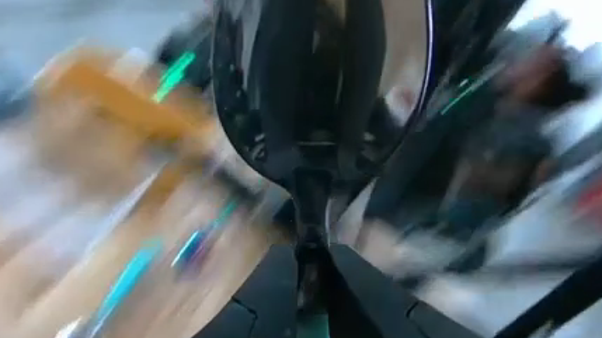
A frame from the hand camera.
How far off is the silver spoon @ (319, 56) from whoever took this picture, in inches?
Around 3.9 inches

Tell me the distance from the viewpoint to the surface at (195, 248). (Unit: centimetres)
Around 52.3 centimetres

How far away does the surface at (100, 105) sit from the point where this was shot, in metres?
Around 0.596 metres

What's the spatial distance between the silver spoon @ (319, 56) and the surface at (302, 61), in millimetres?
Around 4 millimetres

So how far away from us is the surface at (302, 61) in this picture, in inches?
Around 3.9 inches

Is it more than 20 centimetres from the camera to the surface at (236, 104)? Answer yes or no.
No

